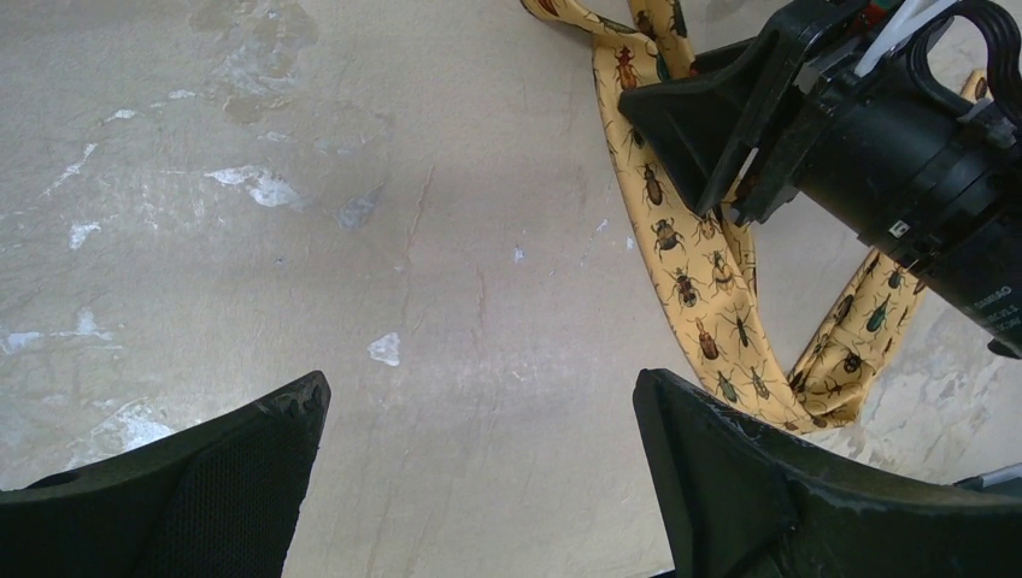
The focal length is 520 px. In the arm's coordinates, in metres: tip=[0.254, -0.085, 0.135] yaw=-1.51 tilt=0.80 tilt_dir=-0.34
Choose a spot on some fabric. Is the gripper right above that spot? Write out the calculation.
Fabric: at (697, 249)
Going straight down, the gripper lands at: (410, 317)
Gap right in the image ≈ 0.166 m
Gap up in the image ≈ 0.034 m
Image right, in the arm's axes = (cos(yaw), sin(yaw)) = (cos(-1.51), sin(-1.51)) = (0.061, -0.998)
Image up, in the arm's axes = (-sin(yaw), cos(yaw)) = (0.998, 0.061)
Move = gap right × image right + gap up × image up = 0.166 × (0.061, -0.998) + 0.034 × (0.998, 0.061) = (0.044, -0.164) m
Goal = tip + move = (0.254, -0.085) + (0.044, -0.164) = (0.298, -0.249) m
Distance to move = √(0.044² + (-0.164)²) = 0.170 m
Lined up (within 0.02 m)? 0.170 ≥ 0.02, so no
